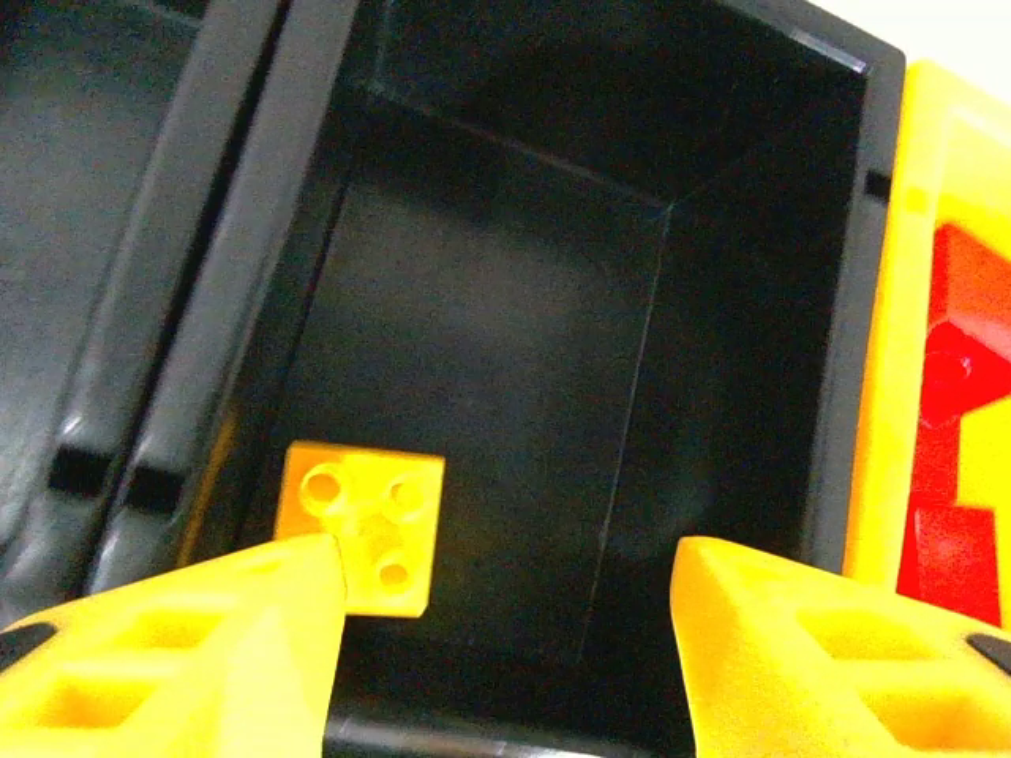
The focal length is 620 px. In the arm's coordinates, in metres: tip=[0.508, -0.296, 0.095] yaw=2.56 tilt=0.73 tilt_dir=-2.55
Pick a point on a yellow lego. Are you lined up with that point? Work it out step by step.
Yellow lego: pixel (373, 498)
Spot straight below the gripper: (453, 541)
Offset right in the picture ~ -0.017 m
Offset up in the picture ~ 0.009 m
Picture right, in the arm's axes = (cos(yaw), sin(yaw)) = (cos(2.56), sin(2.56)) = (-0.836, 0.549)
Picture up, in the arm's axes = (-sin(yaw), cos(yaw)) = (-0.549, -0.836)
Move = offset right * picture right + offset up * picture up = -0.017 * (-0.836, 0.549) + 0.009 * (-0.549, -0.836) = (0.009, -0.017) m
Goal = tip + move = (0.508, -0.296) + (0.009, -0.017) = (0.517, -0.313) m
Length of the move = sqrt(0.009**2 + (-0.017)**2) = 0.019 m
Lined up (within 0.02 m)? 0.019 < 0.02, so yes
